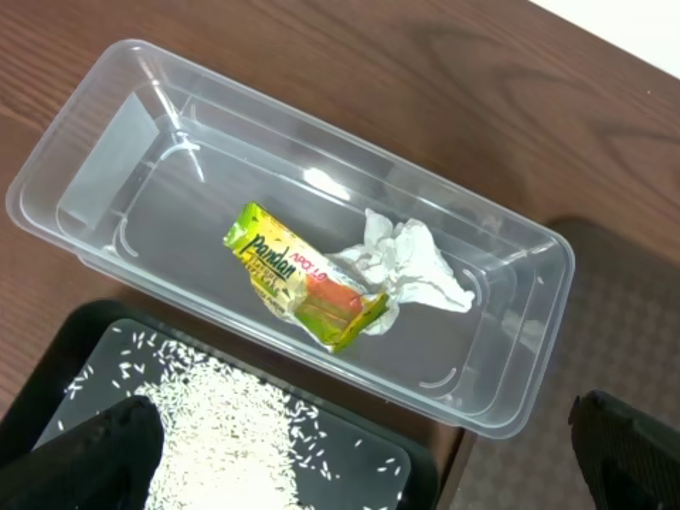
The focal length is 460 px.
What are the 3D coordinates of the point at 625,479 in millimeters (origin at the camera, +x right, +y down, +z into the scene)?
(50, 39, 77)

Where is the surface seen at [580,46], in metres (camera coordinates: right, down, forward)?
(0.245, -0.213, 0.454)

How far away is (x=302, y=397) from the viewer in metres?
0.345

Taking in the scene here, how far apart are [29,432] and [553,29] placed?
0.570 m

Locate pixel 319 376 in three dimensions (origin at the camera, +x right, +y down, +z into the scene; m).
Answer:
(-0.015, 0.092, 0.352)

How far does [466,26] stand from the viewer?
0.448 metres

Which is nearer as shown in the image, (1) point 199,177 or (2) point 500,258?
(2) point 500,258

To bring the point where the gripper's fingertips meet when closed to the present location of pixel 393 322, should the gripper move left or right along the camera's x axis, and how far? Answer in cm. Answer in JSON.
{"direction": "right", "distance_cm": 3.9}

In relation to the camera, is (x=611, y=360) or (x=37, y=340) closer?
(x=37, y=340)

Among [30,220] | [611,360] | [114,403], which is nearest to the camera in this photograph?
[30,220]

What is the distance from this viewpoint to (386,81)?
0.424m

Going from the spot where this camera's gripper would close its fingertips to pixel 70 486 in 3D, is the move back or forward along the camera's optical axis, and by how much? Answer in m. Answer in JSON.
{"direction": "back", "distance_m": 0.025}

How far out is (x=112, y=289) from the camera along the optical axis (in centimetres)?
35.6

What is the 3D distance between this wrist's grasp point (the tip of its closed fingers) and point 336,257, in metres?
0.256

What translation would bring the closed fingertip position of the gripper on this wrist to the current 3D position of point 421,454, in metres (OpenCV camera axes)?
(0.057, 0.114, 0.243)

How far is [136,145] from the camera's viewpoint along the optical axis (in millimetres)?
350

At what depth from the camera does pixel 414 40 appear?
43.8 centimetres

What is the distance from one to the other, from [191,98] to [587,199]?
0.347 metres

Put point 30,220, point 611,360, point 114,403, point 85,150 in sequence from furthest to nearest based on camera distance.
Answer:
point 611,360 > point 114,403 > point 85,150 > point 30,220

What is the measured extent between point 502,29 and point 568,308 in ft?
0.927

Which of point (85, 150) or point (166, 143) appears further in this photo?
point (166, 143)

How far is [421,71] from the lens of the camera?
430 mm

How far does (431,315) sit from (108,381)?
0.804ft

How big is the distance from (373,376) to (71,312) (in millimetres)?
228

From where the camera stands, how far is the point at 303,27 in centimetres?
43.2

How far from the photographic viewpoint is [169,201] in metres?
0.375

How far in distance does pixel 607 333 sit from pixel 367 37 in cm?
34.4
